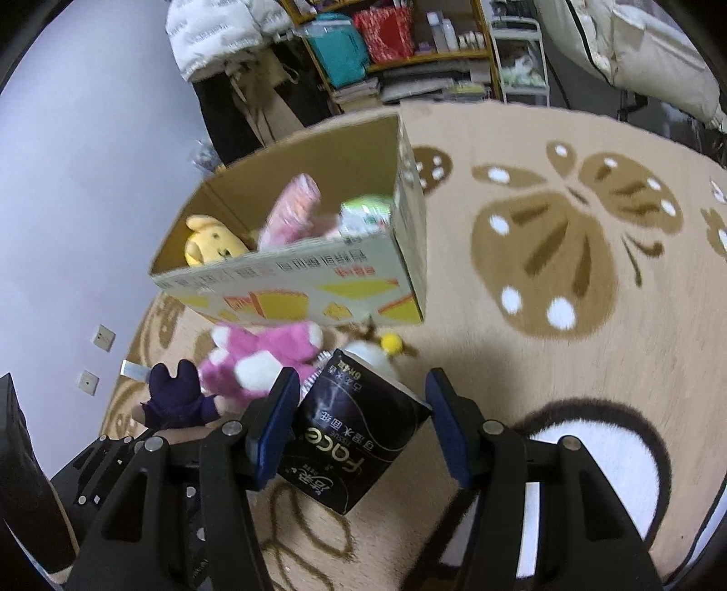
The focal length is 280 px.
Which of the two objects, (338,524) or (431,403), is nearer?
(431,403)

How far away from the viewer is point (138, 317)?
0.919m

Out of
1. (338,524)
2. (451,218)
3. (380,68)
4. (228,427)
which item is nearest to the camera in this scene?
(228,427)

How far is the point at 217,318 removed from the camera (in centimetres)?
27.6

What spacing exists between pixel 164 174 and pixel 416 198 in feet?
4.009

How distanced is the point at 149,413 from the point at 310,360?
0.130 meters

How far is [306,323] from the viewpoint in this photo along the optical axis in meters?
0.209

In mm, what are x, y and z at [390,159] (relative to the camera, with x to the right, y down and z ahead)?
(26, -132, 236)

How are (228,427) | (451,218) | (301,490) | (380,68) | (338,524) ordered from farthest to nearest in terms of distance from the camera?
(380,68), (451,218), (338,524), (301,490), (228,427)

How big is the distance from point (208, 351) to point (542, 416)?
326 mm

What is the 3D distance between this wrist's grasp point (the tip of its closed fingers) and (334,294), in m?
0.078

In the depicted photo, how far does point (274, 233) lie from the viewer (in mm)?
212

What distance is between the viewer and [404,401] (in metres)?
0.103

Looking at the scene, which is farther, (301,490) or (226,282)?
(226,282)

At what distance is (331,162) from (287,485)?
0.949 feet

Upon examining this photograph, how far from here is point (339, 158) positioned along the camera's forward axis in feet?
0.794

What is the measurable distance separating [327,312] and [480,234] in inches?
6.14

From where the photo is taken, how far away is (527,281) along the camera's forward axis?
204 millimetres

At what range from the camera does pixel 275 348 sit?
0.208 m

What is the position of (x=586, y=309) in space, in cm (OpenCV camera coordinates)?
(18.1, 0.6, 17.3)

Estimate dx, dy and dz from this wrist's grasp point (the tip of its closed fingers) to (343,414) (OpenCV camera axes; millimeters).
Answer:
(-8, 8, -26)

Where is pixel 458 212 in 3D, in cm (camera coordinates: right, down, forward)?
(9.7, -9.0, 26.2)

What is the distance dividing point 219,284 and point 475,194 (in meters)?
0.261

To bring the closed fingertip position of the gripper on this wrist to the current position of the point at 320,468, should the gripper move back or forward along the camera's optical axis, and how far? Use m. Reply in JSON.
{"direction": "back", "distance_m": 0.029}

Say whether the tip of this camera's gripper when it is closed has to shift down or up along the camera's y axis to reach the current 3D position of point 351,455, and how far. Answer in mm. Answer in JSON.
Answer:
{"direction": "down", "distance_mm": 25}

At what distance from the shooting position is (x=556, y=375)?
0.528 feet

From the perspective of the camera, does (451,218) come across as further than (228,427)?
Yes
